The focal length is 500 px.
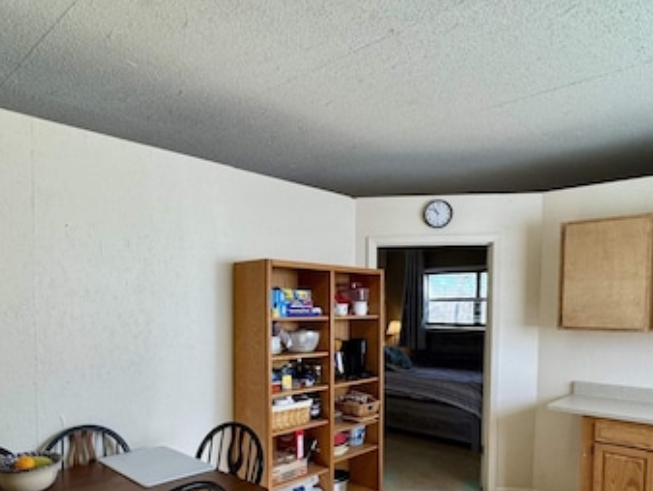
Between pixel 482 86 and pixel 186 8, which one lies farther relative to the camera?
pixel 482 86

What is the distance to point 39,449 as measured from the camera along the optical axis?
2.19 metres

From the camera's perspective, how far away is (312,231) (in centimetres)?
379

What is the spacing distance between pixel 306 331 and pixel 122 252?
4.11 feet

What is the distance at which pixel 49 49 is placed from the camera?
2229mm

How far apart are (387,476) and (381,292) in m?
1.71

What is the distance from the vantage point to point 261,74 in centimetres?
254

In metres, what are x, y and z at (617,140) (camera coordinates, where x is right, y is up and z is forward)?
(1.91, 0.64, 3.73)

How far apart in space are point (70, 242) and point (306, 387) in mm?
1664

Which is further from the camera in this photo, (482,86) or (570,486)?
(570,486)

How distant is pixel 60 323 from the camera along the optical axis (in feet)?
7.72

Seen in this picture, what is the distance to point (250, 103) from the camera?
9.47 feet

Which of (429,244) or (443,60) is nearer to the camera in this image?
(443,60)

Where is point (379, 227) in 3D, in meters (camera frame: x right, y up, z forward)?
(0.40, 0.10, 4.19)

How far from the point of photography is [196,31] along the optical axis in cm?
215

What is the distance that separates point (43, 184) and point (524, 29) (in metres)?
2.22

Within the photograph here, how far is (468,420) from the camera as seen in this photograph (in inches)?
198

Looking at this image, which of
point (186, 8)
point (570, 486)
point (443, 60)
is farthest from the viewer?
point (570, 486)

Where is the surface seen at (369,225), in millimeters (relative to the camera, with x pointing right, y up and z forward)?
(326, 118, 4201)

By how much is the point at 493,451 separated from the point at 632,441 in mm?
1107

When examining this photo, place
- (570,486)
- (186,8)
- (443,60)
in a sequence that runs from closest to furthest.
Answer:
(186,8), (443,60), (570,486)

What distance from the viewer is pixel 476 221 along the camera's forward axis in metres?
4.12

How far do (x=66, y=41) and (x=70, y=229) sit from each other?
2.73 ft
